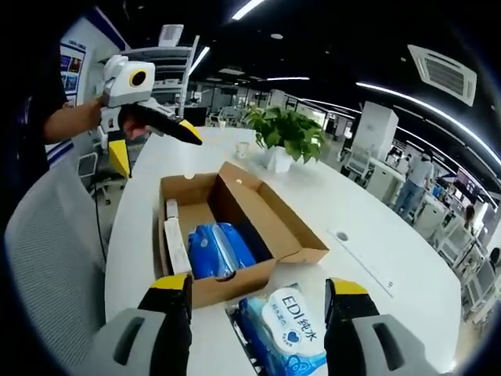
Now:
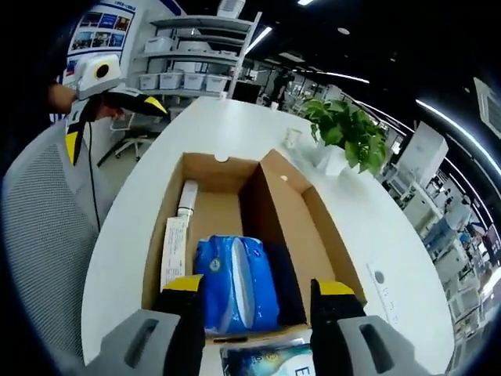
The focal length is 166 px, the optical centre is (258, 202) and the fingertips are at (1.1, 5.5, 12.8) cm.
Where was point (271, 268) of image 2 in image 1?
[242, 237]
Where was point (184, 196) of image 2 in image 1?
[168, 210]
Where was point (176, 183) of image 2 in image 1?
[161, 202]
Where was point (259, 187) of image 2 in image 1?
[222, 192]
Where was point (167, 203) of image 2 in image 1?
[160, 214]
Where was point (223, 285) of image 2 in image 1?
[212, 252]
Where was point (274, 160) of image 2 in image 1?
[228, 170]
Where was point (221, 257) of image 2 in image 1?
[207, 236]
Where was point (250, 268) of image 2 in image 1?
[228, 238]
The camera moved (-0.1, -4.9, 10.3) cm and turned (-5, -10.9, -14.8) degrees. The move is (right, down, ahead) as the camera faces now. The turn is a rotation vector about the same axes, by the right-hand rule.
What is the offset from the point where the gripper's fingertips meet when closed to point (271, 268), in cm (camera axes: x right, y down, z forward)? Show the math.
In image 1: (242, 237)
Lens distortion: too large to triangulate
Depth by eye: about 19.9 cm
Right of the camera: about 1.6 cm
Down from the camera: about 8.5 cm
Offset = (right, down, depth) - fingertips = (1.6, 8.5, 19.9) - (1.1, 5.5, 12.8) = (0.5, 3.0, 7.1) cm
If I closed now, would that point be between the fingertips? no
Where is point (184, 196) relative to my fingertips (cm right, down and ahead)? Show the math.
In image 1: (168, 210)
Lens distortion: too large to triangulate
Depth by eye: about 27.7 cm
Right of the camera: about -13.4 cm
Down from the camera: about -1.1 cm
Offset = (right, down, depth) - fingertips = (-13.4, -1.1, 27.7) - (1.1, 5.5, 12.8) = (-14.5, -6.6, 14.9) cm
If I closed now, would that point be between the fingertips? no
